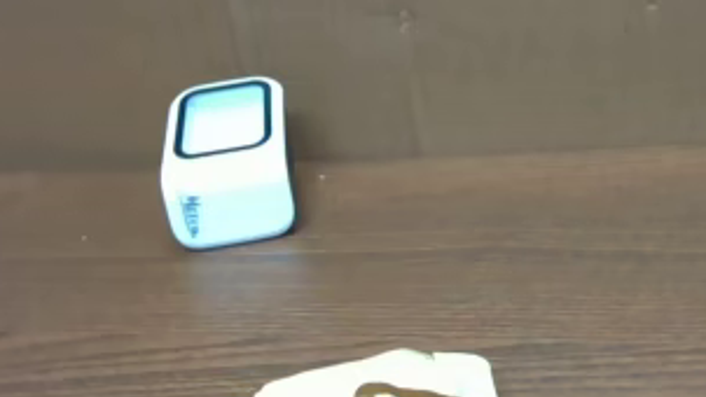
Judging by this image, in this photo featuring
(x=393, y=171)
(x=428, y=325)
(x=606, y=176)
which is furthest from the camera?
(x=393, y=171)

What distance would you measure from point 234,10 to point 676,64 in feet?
1.190

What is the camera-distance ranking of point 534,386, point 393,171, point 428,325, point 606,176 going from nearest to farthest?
point 534,386 < point 428,325 < point 606,176 < point 393,171

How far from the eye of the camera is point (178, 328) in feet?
1.580

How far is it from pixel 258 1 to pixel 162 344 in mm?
306

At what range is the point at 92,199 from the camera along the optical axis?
696mm

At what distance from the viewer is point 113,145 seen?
760 mm

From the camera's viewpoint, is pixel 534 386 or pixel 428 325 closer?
pixel 534 386

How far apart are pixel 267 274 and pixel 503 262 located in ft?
0.523

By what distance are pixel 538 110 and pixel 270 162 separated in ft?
0.734

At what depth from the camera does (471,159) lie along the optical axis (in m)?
0.635

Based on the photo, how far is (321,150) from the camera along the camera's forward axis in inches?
27.14

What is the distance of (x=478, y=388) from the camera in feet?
1.126

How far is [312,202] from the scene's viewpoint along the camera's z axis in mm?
611

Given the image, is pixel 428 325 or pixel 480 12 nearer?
pixel 428 325

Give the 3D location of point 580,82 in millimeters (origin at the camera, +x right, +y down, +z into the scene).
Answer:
(182, -92, 586)

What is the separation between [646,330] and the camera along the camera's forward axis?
1.290ft

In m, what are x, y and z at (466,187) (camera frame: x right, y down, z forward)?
(0.090, -0.008, 0.589)

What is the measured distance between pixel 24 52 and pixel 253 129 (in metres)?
0.302

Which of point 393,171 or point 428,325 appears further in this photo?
point 393,171

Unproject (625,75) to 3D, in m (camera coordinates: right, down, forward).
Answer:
(0.214, -0.096, 0.573)

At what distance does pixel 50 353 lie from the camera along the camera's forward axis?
18.94 inches

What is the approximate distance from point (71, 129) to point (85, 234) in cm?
17.8
